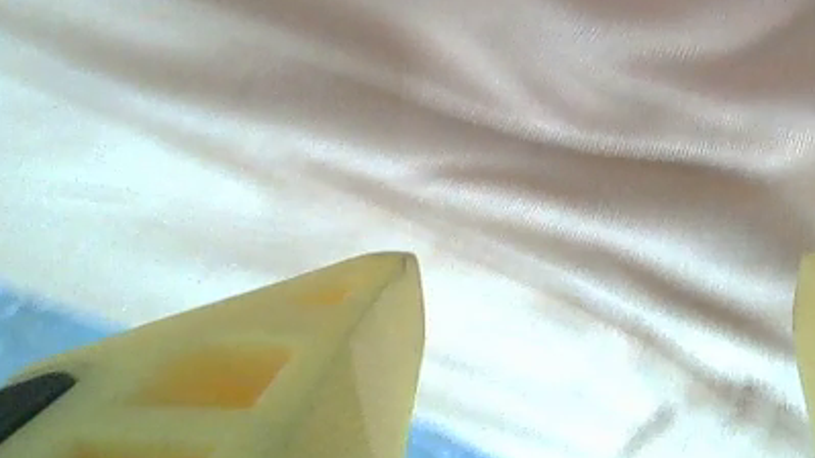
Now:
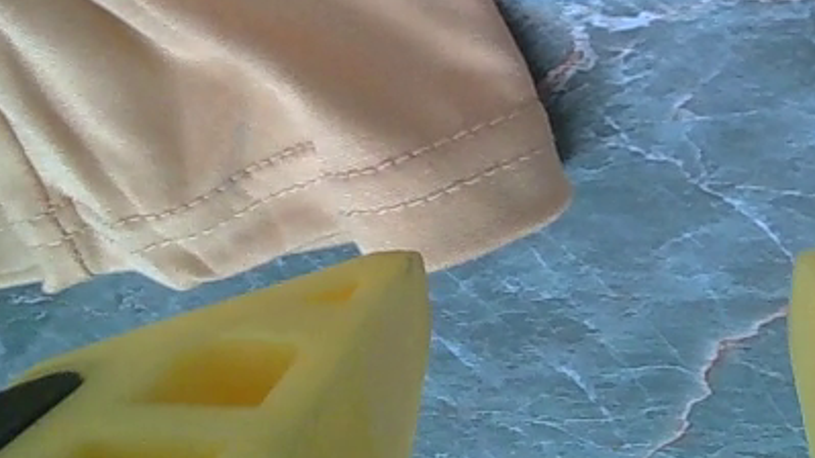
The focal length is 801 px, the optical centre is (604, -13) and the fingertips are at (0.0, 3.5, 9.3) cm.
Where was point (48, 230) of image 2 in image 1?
[750, 427]
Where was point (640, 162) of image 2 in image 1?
out of view
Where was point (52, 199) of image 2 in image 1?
[735, 393]
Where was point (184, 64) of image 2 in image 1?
[781, 170]
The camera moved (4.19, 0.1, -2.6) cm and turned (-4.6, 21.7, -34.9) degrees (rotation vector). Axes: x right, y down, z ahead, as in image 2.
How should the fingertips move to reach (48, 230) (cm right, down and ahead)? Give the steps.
In image 1: (750, 427)
Lens distortion: small
With the camera's turn undone = (750, 427) rotated by (4.6, -21.7, 34.9) degrees = (193, 287)
Parallax in x = 193 - 48 = 145 px
Pixels from centre = 193 - 604 = -411 px
Depth = (focal length * move right - pixels from centre * move ahead) / parallax = (801 * 4.19 - (-411) * (-2.6)) / 145 = (3356.19 - 1068.6) / 145 = 2287.59 / 145 = 15.8 cm
Right of the camera ≈ -11.1 cm
Down from the camera ≈ 4.9 cm
From the fingertips = (right, down, depth) - fingertips = (-11.1, 4.9, 15.8) - (0.0, 3.5, 9.3) = (-11.1, 1.4, 6.5) cm
Is that point where the fingertips would close? no
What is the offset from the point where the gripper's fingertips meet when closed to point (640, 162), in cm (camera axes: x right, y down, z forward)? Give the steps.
In image 1: out of view, so can't triangulate
Depth by eye ≈ 13.0 cm
Right of the camera = (x - centre x) * depth / focal length = (640 - 604) * 13.0 / 801 = 0.6 cm
Down from the camera = (y - centre y) * depth / focal length = (162 - (-13)) * 13.0 / 801 = 2.8 cm
From the fingertips = (right, down, depth) - fingertips = (0.6, 2.8, 13.0) - (0.0, 3.5, 9.3) = (0.6, -0.7, 3.7) cm
Is that point where the fingertips would close? no
